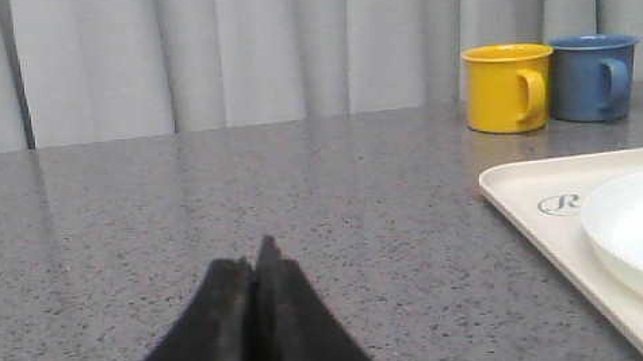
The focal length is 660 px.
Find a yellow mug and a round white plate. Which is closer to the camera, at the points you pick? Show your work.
Yellow mug: at (506, 76), depth ≈ 57.2 cm
Round white plate: at (632, 215), depth ≈ 38.1 cm
Depths: 38.1 < 57.2
Answer: round white plate
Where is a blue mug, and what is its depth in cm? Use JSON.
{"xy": [590, 64], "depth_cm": 58.3}
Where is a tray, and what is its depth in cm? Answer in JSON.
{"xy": [540, 195], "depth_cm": 44.1}
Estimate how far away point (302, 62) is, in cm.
71.9
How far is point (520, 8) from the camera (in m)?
0.717
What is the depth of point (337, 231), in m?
0.425
